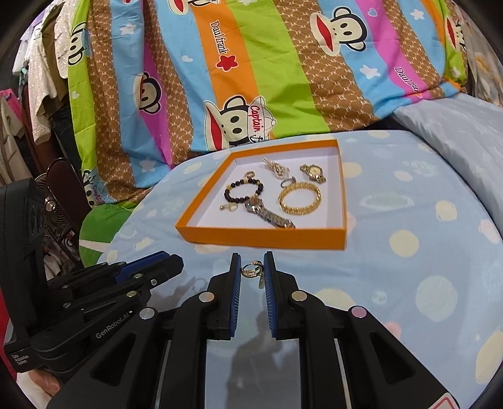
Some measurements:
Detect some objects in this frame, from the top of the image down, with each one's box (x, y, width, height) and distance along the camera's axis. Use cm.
1. orange box: [175, 139, 172, 111]; 16.5 cm
2. gold watch: [299, 164, 27, 20]; 27.1 cm
3. black bead bracelet: [224, 175, 40, 29]; 32.7 cm
4. gold bracelet: [278, 182, 43, 33]; 23.4 cm
5. silver wristwatch: [244, 195, 51, 33]; 26.5 cm
6. silver ring: [241, 260, 22, 18]; 12.7 cm

